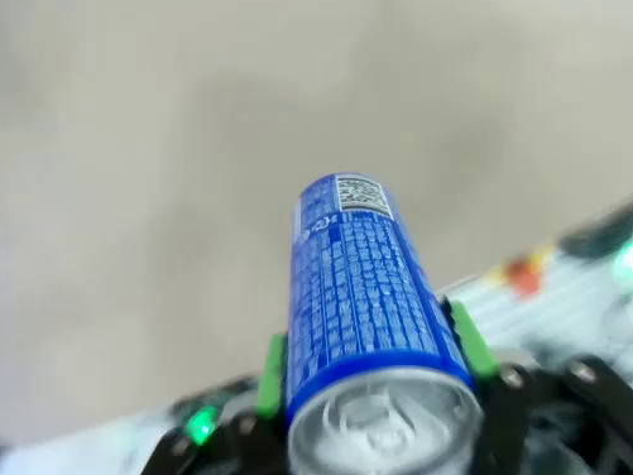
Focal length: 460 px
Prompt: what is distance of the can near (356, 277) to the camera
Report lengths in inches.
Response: 5 in

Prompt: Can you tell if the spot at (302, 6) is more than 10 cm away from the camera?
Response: yes

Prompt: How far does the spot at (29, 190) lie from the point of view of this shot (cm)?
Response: 37 cm

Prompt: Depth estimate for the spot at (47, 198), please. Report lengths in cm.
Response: 37 cm

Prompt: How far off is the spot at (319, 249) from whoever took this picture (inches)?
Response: 6 in

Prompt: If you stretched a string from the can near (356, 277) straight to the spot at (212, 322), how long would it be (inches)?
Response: 13 in

